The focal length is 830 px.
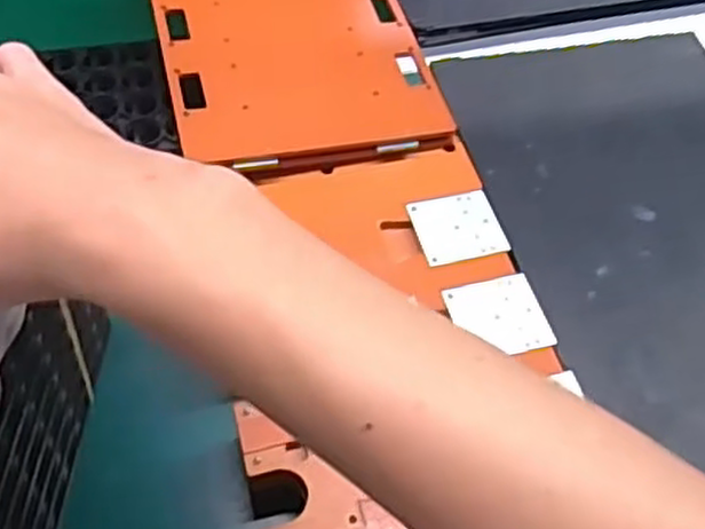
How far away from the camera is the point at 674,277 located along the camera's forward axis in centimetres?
48.1

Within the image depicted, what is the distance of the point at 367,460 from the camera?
0.207 metres

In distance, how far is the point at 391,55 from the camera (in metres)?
0.514

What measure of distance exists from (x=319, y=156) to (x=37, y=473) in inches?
8.61

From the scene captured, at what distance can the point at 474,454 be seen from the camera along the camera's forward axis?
0.659 feet

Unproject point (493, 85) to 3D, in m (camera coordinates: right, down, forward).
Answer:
(0.098, -0.124, 0.565)

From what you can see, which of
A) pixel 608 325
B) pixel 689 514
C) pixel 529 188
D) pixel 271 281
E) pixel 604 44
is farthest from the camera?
pixel 604 44

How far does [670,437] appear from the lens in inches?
16.72

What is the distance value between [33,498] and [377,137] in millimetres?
256

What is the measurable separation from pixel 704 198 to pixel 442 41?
0.210 meters

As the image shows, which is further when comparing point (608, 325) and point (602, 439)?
point (608, 325)

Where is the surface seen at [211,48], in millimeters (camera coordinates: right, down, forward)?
(-86, -132, 501)

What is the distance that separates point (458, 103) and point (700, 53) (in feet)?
0.661

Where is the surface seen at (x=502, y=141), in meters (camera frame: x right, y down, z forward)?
(0.098, -0.080, 0.532)

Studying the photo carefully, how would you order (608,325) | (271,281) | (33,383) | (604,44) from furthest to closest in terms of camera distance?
(604,44) → (608,325) → (33,383) → (271,281)

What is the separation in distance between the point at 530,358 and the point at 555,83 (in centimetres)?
23.9

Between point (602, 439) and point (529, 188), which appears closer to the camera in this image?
point (602, 439)

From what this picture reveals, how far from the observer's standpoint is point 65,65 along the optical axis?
0.522 metres

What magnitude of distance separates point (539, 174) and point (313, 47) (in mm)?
164

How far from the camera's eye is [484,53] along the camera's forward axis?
1.930 ft

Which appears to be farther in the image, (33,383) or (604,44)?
(604,44)

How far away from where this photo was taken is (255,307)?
0.217 meters

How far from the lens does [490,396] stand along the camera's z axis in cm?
20.7
